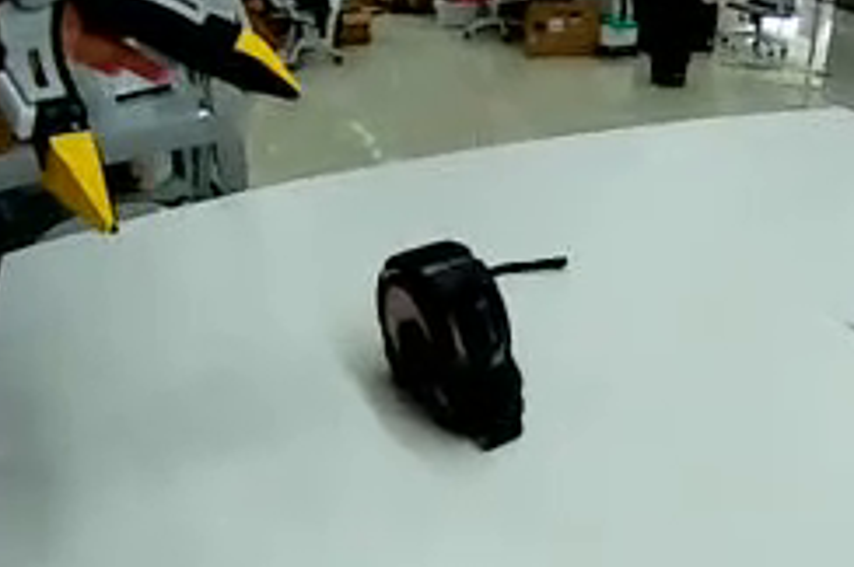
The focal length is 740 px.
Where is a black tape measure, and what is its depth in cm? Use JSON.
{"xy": [442, 320], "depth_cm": 35.7}
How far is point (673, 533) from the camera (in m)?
0.33
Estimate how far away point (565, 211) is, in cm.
64.4
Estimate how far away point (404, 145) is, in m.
3.07
